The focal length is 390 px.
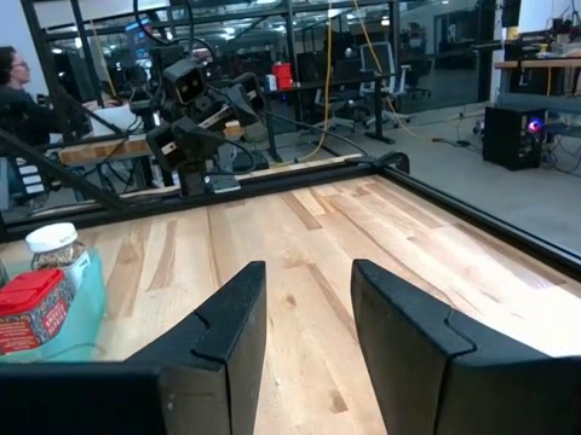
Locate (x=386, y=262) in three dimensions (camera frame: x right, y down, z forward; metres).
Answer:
(0.116, 0.055, 0.483)

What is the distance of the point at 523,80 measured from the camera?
3.563 metres

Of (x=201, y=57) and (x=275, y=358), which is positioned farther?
(x=201, y=57)

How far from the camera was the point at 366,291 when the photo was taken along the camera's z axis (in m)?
0.092

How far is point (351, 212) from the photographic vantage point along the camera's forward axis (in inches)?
25.14

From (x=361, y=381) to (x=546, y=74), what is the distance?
4.007 metres

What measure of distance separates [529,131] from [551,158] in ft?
1.233

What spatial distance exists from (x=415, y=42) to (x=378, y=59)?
63.8 cm

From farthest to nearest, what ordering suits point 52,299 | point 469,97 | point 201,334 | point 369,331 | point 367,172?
point 469,97 > point 367,172 > point 52,299 > point 369,331 > point 201,334

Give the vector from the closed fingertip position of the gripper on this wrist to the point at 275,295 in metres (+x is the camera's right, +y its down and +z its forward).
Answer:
(-0.025, 0.070, 0.336)

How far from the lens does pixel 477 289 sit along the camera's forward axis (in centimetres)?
42.2

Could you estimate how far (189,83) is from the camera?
0.549 metres

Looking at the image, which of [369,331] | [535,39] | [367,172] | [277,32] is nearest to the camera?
[369,331]

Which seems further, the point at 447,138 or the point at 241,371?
the point at 447,138

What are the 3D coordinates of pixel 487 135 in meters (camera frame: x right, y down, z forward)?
(1.749, -0.727, 3.547)

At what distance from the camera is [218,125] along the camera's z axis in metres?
0.573

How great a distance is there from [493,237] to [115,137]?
166.9 cm

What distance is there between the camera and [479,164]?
356.4cm

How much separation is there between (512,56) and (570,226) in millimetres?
1897

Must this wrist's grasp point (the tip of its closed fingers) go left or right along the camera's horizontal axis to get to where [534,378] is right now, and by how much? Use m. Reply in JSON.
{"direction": "right", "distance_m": 0.019}

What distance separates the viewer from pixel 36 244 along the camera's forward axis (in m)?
0.374

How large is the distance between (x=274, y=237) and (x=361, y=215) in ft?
0.476

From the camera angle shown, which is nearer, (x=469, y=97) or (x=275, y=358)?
(x=275, y=358)

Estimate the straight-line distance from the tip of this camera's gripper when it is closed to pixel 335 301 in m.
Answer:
0.328

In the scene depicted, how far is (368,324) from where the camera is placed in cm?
9.1

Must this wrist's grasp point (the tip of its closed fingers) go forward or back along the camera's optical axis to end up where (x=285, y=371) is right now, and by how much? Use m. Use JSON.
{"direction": "forward", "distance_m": 0.233}

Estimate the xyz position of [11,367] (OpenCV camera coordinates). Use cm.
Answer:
(-2.5, 1.4, 3.4)
